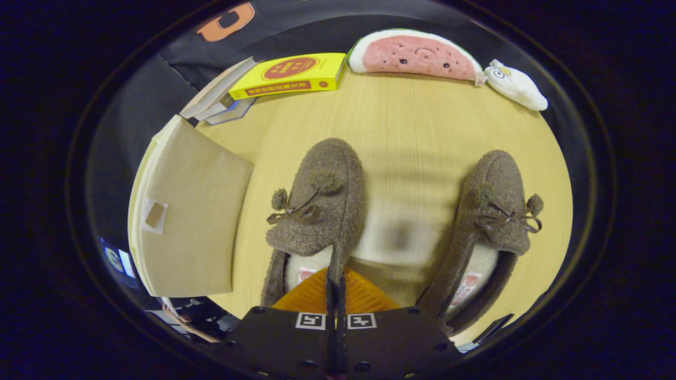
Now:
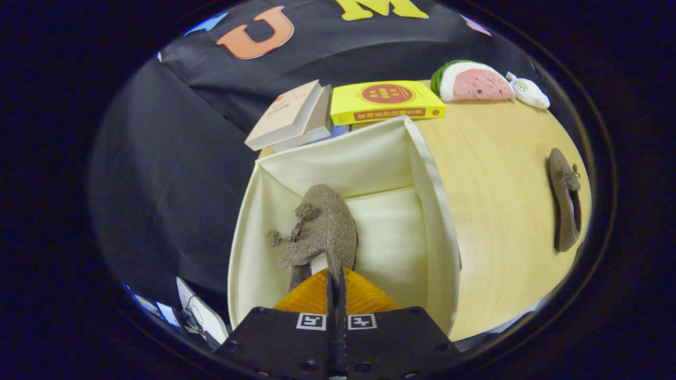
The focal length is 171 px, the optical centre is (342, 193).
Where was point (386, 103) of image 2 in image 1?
[276, 78]
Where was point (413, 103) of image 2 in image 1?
[300, 76]
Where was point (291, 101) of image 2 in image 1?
[220, 79]
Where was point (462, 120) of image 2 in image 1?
[359, 92]
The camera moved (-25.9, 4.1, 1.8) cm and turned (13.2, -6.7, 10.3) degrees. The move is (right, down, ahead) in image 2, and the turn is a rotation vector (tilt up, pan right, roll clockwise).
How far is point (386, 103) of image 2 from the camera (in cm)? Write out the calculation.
Match in image 1: (276, 78)
Lens distortion: too large to triangulate
Depth by eye ≈ 32.1 cm
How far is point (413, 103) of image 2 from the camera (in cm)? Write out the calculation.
Match in image 1: (300, 76)
Lens distortion: too large to triangulate
Depth by eye ≈ 30.8 cm
